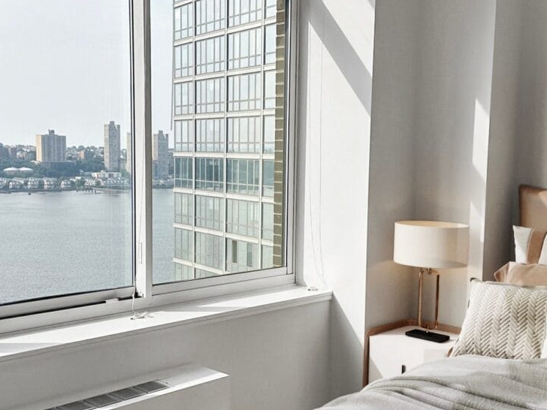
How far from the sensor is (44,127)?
9.51ft

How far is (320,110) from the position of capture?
3.78m

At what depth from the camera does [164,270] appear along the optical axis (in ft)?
10.9

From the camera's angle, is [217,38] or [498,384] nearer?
[498,384]

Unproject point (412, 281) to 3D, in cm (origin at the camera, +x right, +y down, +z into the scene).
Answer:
(71, 40, 387)

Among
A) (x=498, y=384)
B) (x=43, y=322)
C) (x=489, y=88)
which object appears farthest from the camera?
(x=489, y=88)

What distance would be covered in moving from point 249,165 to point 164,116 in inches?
23.2

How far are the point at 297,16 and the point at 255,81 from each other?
1.37ft

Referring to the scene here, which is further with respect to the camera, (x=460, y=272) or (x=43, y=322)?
(x=460, y=272)

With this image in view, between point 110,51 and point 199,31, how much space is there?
503mm

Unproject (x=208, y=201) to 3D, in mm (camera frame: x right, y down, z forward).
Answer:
(-306, -15, 3557)

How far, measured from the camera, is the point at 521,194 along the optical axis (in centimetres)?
356

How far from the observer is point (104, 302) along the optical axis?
10.2ft

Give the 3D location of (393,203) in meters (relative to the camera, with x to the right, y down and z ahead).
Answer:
(0.58, 0.00, 3.70)

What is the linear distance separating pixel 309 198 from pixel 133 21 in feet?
4.17

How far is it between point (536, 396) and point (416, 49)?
198cm

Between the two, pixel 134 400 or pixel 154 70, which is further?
pixel 154 70

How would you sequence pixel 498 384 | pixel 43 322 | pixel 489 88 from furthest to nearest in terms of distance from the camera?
pixel 489 88
pixel 43 322
pixel 498 384

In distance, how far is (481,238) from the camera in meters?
3.53

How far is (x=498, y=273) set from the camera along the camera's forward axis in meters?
3.27

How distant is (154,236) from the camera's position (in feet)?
10.8

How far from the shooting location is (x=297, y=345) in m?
3.61

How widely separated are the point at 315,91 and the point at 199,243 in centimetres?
98
